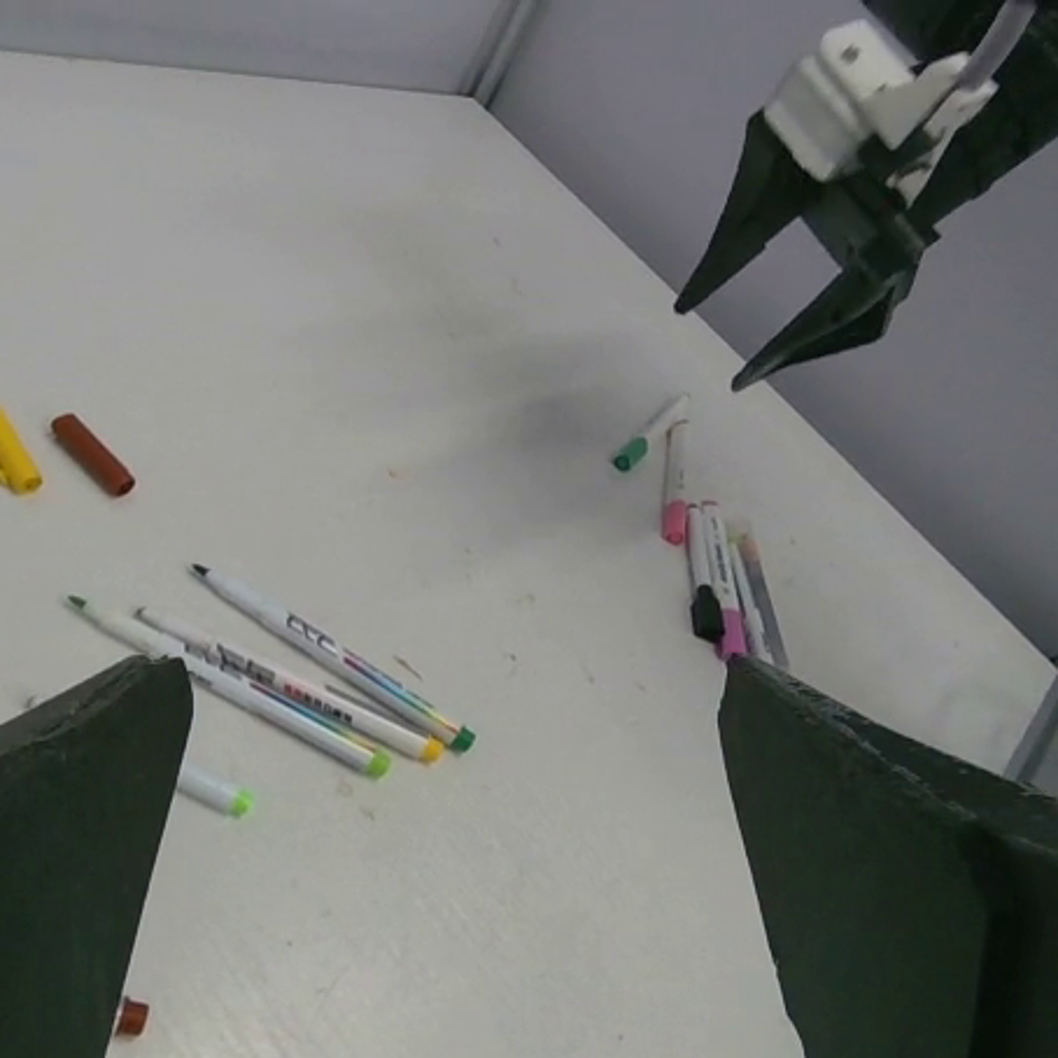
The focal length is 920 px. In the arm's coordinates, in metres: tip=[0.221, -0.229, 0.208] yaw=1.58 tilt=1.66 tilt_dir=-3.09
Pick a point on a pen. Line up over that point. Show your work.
Pen: pixel (269, 616)
Spot straight below the gripper: (175, 1030)
Gap right in the picture ≈ 0.000 m
Gap up in the picture ≈ 0.154 m
Picture right, in the arm's axes = (cos(yaw), sin(yaw)) = (cos(1.58), sin(1.58)) = (-0.009, 1.000)
Picture up, in the arm's axes = (-sin(yaw), cos(yaw)) = (-1.000, -0.009)
Move = gap right × picture right + gap up × picture up = 0.000 × (-0.009, 1.000) + 0.154 × (-1.000, -0.009) = (-0.154, -0.001) m
Goal = tip + move = (0.221, -0.229) + (-0.154, -0.001) = (0.067, -0.230) m
Length of the move = √((-0.154)² + (-0.001)²) = 0.154 m
Lined up before moving (within 0.02 m)? 0.154 ≥ 0.02, so no
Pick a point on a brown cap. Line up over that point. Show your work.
Brown cap: pixel (71, 432)
Spot straight below the gripper: (175, 1030)
Gap right in the picture ≈ -0.097 m
Gap up in the picture ≈ 0.215 m
Picture right, in the arm's axes = (cos(yaw), sin(yaw)) = (cos(1.58), sin(1.58)) = (-0.009, 1.000)
Picture up, in the arm's axes = (-sin(yaw), cos(yaw)) = (-1.000, -0.009)
Move = gap right × picture right + gap up × picture up = -0.097 × (-0.009, 1.000) + 0.215 × (-1.000, -0.009) = (-0.214, -0.099) m
Goal = tip + move = (0.221, -0.229) + (-0.214, -0.099) = (0.007, -0.328) m
Length of the move = √((-0.214)² + (-0.099)²) = 0.236 m
Lined up before moving (within 0.02 m)? 0.236 ≥ 0.02, so no
